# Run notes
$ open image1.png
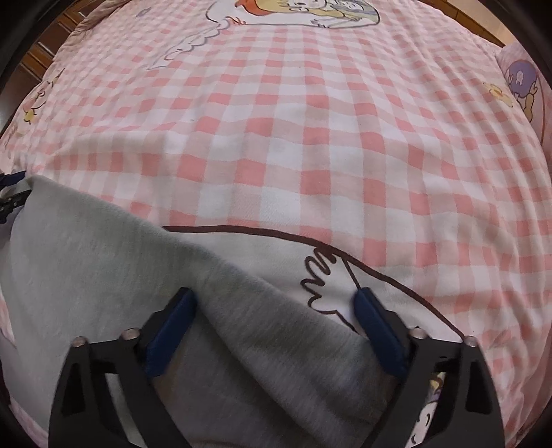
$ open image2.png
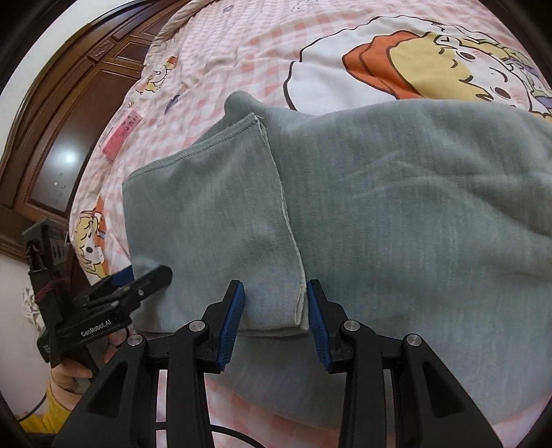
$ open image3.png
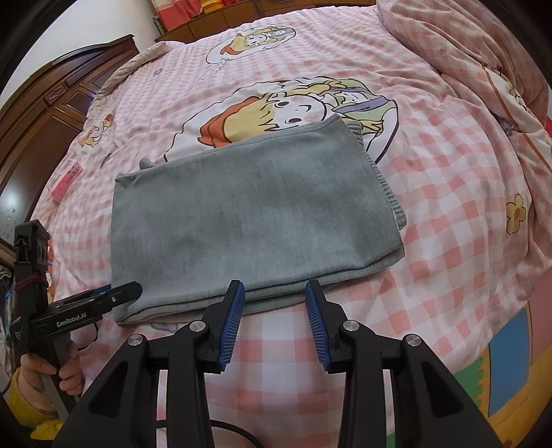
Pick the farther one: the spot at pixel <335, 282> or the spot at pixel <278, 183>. spot at pixel <278, 183>
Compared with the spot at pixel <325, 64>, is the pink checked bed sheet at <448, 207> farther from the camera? no
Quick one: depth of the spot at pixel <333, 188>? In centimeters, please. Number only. 15.4
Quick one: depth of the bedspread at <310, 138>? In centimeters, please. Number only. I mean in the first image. 10.7
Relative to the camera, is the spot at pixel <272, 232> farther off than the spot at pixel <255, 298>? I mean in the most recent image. yes
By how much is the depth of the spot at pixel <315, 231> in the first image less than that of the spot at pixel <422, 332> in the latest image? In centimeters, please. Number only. 2.2
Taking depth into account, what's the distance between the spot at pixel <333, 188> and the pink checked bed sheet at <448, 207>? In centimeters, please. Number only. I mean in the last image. 11.6
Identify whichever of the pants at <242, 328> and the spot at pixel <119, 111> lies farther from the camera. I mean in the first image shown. spot at pixel <119, 111>
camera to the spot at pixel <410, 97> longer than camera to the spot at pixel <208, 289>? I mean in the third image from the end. yes
